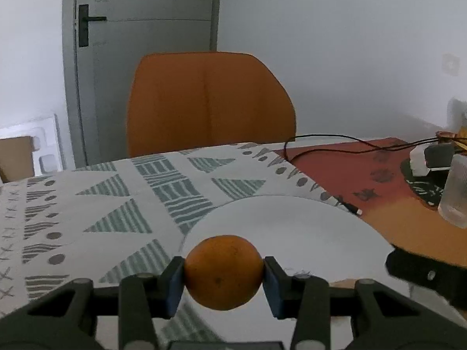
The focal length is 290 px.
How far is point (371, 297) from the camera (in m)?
0.080
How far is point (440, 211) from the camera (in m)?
0.390
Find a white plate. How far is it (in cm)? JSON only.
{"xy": [309, 235], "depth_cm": 30.3}
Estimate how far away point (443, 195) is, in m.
0.388
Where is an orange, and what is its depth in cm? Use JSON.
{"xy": [224, 265], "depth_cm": 12.2}
